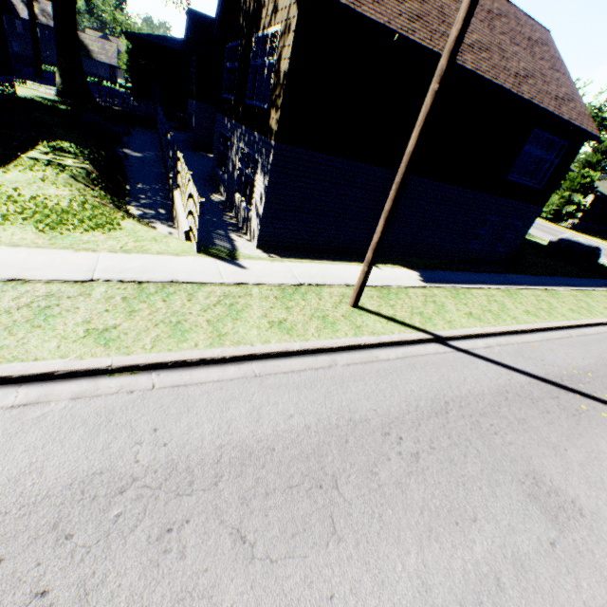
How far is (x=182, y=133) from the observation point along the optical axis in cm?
3303

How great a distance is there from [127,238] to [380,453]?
691 cm

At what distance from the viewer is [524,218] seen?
1596 centimetres

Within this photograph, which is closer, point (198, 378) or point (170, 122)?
point (198, 378)

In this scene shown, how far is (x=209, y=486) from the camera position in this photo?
3.02 metres

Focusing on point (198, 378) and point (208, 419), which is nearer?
point (208, 419)

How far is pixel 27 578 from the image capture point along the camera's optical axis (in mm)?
2203

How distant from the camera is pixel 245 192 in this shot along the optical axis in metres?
17.7

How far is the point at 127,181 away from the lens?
45.6 feet

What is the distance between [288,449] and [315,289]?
3.96 meters

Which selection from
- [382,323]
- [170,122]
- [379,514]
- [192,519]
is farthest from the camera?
[170,122]

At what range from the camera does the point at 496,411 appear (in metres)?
5.06

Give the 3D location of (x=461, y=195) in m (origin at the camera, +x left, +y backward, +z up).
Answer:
(-6.94, -13.34, 4.73)

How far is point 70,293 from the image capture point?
477 centimetres

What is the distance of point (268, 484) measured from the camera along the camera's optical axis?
10.4 ft

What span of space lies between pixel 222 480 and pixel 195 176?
18.3 meters

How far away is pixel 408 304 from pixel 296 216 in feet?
17.7

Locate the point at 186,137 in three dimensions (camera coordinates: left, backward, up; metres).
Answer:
(11.83, -30.66, 16.72)

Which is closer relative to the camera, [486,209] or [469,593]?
[469,593]

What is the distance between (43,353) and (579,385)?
31.1ft

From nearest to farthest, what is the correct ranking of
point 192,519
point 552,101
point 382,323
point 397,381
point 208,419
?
point 192,519 < point 208,419 < point 397,381 < point 382,323 < point 552,101

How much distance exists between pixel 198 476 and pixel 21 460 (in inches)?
63.2

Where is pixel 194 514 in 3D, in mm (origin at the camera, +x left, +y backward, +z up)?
(996, -2783, -1935)
